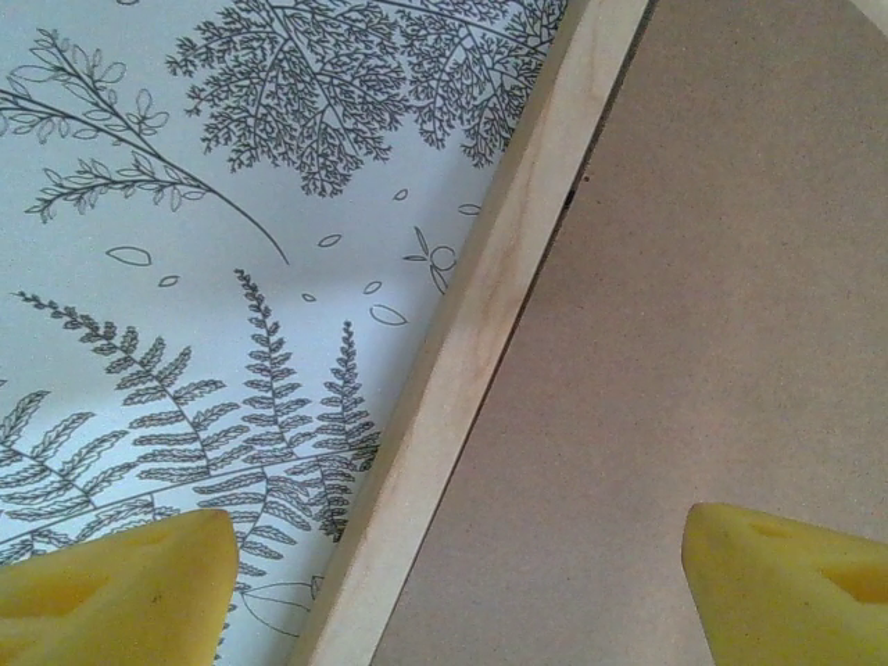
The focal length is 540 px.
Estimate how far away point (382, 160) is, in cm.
13.4
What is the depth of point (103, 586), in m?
0.067
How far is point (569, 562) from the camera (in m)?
0.152
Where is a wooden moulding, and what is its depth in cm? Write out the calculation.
Location: (472, 348)
Opposite edges: (438, 320), (504, 348)
Apparent size = sqrt((504 - 438)^2 + (348 - 320)^2) = 72 px
Physical size: about 1.8 cm
Depth = focal length * physical size / apparent size = 540 * 1.8 / 72 = 13.5 cm
